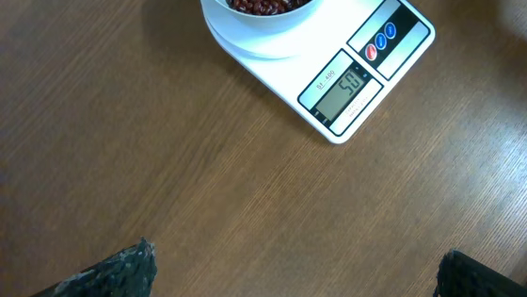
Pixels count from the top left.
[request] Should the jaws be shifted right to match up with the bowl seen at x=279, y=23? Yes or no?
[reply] no
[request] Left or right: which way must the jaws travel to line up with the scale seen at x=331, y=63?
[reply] right
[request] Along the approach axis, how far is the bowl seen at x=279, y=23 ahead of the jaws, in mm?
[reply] about 202 millimetres
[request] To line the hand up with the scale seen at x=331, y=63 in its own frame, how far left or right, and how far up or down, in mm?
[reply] 29 millimetres right, 24 millimetres up
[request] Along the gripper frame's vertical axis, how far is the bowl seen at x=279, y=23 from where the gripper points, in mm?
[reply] 61 millimetres up
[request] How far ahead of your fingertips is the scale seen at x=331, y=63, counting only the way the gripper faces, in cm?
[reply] about 23.1 centimetres
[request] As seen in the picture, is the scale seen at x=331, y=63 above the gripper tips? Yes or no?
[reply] yes
